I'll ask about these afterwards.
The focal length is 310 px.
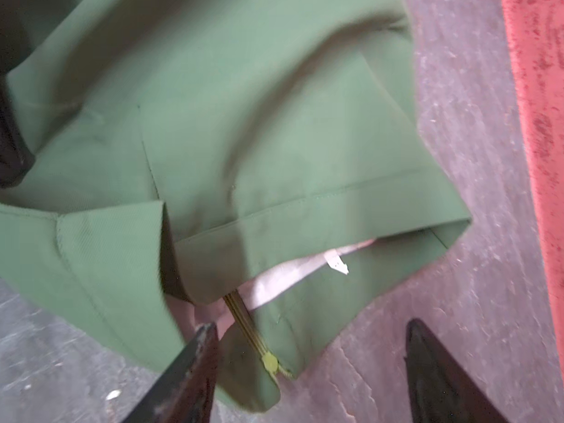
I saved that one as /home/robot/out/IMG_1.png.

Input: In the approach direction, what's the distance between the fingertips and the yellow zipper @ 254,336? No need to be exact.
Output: roughly 75 millimeters
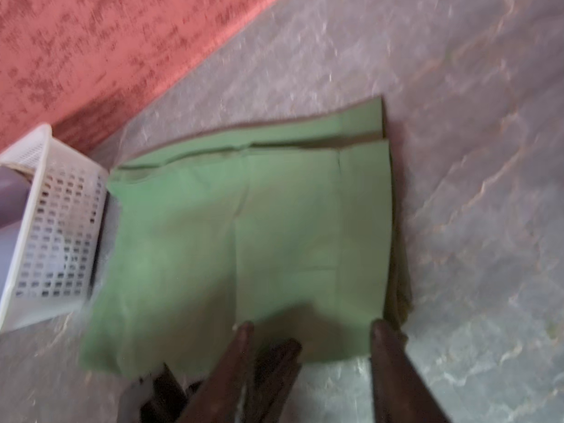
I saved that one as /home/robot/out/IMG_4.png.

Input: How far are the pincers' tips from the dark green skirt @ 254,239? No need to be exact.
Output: roughly 198 millimeters
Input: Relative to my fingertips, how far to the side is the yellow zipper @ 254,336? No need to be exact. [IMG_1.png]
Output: left: 37 millimeters
